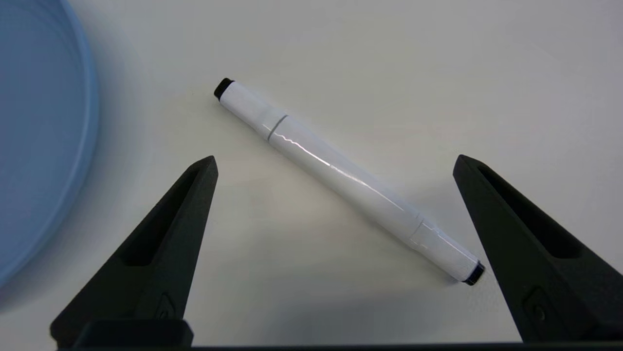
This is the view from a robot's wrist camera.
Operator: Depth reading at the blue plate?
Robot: 6.5 inches.
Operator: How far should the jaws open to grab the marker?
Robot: Approximately 0.6 inches.
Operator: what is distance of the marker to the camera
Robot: Approximately 5.8 inches.
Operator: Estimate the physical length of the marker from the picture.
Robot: 5.9 inches, roughly.
